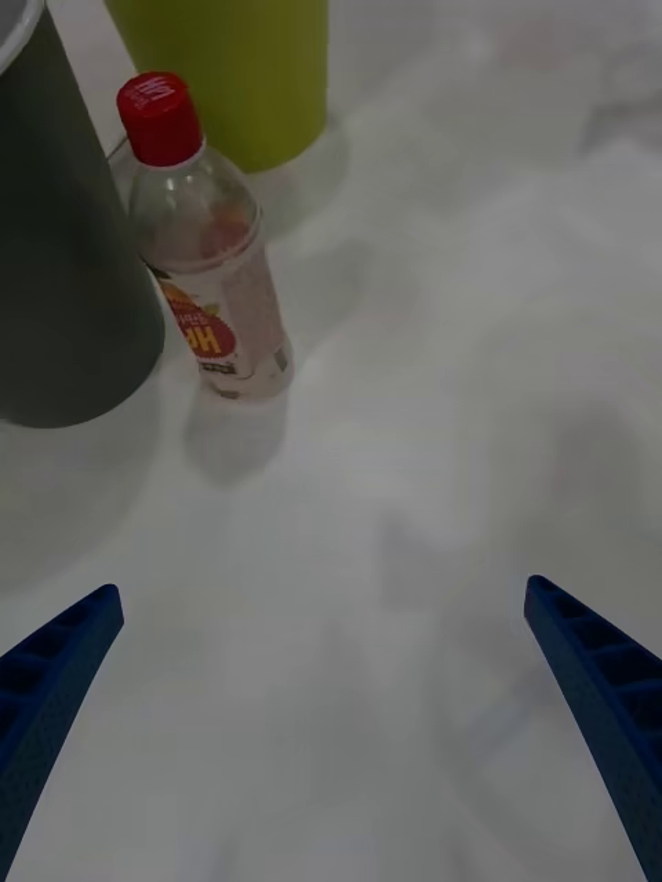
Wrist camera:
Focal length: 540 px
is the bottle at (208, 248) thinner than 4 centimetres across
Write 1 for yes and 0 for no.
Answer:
0
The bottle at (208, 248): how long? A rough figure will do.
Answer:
20 centimetres
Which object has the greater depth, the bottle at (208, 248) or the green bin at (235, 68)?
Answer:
the green bin
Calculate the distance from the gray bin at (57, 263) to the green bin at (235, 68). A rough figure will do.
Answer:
24 centimetres
